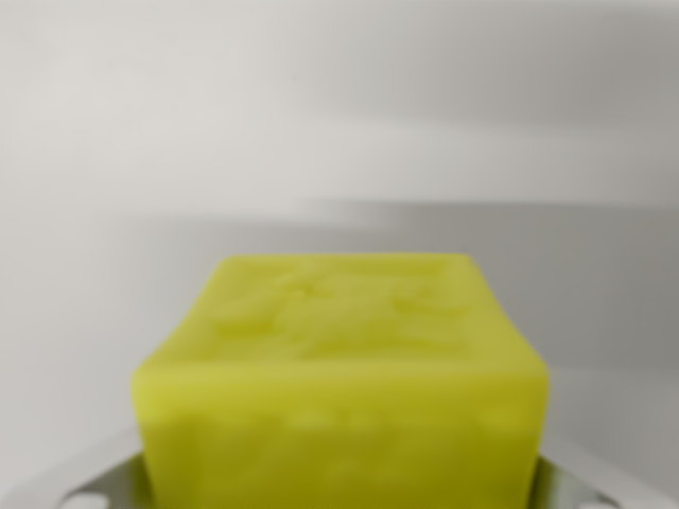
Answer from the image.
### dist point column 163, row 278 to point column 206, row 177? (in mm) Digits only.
38

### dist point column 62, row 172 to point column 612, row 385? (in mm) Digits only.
197

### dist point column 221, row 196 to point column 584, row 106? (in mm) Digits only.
116

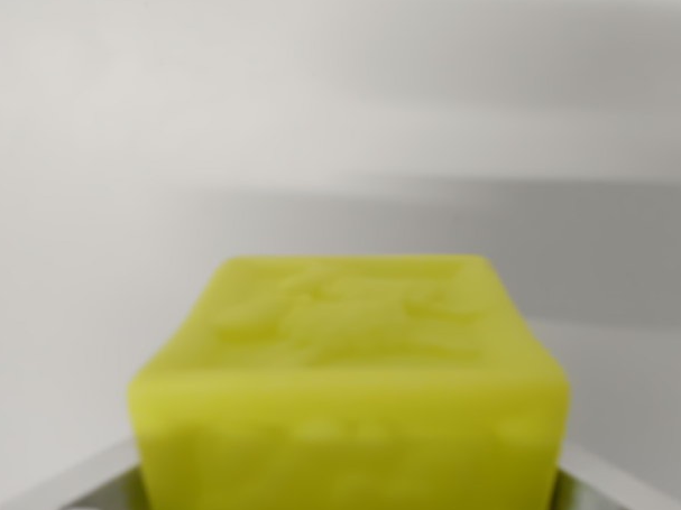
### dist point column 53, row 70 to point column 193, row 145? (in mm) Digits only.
57

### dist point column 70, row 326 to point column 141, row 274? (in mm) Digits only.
40

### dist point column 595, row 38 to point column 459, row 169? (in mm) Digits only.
65

